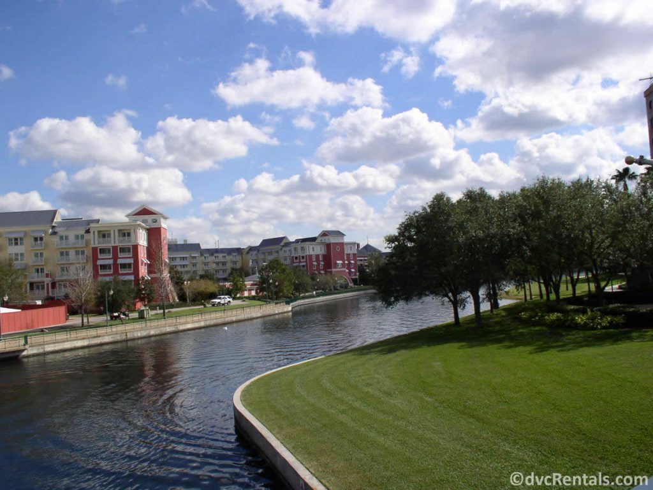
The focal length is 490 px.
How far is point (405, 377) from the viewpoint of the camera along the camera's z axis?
54.2ft

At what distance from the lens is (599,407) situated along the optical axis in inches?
419

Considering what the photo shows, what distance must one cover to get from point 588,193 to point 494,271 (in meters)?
6.34

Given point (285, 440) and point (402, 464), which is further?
point (285, 440)

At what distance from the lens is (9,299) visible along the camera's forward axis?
5941 centimetres

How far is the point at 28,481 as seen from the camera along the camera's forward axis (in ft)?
44.9

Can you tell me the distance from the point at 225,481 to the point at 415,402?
541cm

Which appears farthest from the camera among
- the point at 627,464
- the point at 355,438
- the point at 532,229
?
the point at 532,229

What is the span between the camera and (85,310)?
6981 centimetres

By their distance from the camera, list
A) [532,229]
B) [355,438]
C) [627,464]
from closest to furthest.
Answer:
1. [627,464]
2. [355,438]
3. [532,229]

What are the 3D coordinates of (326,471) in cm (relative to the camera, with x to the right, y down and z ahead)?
(1, 472, 1020)

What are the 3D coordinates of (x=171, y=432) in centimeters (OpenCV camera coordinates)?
(-538, 652, 1698)

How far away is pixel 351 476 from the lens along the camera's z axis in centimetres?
973

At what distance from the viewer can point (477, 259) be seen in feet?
89.6

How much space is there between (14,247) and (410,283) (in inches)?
2785

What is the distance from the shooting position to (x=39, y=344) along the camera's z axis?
1617 inches

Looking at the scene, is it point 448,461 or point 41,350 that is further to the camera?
point 41,350

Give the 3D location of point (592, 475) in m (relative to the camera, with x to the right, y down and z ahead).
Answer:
(4.42, 3.83, 8.10)

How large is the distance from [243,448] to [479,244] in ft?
57.1

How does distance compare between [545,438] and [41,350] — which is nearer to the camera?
[545,438]

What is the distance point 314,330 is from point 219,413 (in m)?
29.3

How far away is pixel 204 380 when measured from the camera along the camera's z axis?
85.0 ft

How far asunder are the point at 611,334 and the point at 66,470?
19.5 m
